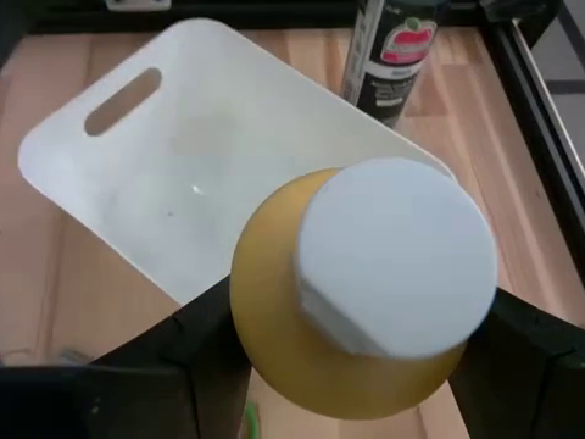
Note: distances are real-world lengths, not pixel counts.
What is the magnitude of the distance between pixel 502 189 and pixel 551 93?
1.580m

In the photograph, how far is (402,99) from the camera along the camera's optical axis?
27.4 cm

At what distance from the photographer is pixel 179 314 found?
0.077 metres

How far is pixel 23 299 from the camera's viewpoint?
252 mm

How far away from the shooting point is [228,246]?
26.9cm

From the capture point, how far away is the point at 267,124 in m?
0.266

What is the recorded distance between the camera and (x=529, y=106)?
0.314 metres

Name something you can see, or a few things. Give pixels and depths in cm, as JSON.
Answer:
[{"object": "white tray", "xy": [187, 172], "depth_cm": 29.0}, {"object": "upright yellow bottle", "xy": [351, 299], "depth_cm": 5.3}]

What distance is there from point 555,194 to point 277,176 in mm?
212

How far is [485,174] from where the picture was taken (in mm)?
304

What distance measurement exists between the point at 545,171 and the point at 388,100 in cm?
14.3

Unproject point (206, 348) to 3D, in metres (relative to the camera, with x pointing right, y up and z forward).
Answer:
(-0.014, -0.021, 0.066)

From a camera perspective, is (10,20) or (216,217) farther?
(216,217)

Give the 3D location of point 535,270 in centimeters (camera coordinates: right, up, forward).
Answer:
(17.3, -3.6, 27.3)

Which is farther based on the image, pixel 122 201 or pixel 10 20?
pixel 122 201

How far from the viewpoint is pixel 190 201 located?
28.1cm

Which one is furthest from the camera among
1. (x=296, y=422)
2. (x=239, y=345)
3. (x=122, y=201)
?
(x=122, y=201)

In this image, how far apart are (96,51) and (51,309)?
0.703ft
